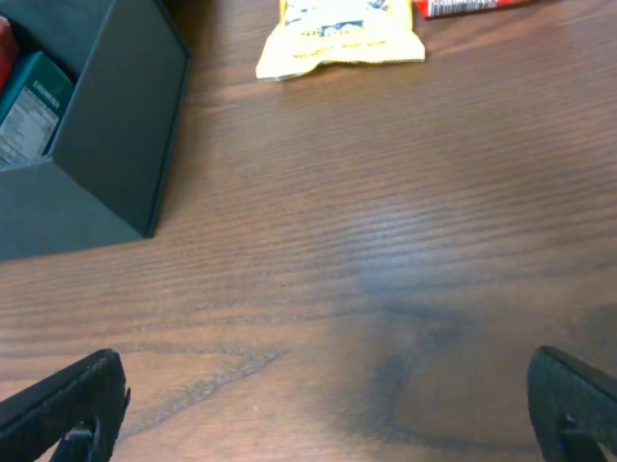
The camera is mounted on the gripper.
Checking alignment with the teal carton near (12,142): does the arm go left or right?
left
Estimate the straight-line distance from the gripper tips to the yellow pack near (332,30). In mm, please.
246
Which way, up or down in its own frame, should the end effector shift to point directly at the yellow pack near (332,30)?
up
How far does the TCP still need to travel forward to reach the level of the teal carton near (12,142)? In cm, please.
21.9
